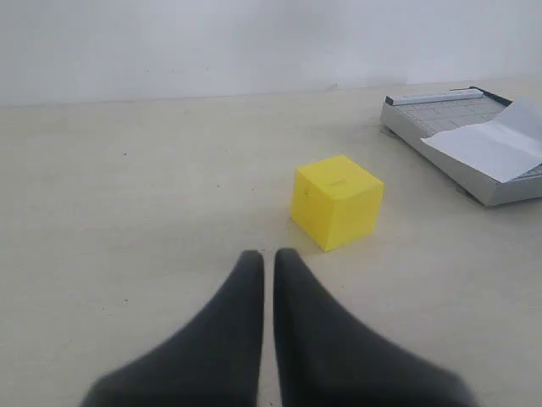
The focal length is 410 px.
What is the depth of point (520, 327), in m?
0.328
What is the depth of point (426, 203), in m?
0.460
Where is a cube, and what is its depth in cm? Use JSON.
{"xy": [336, 202], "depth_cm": 35.6}
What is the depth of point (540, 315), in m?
0.339
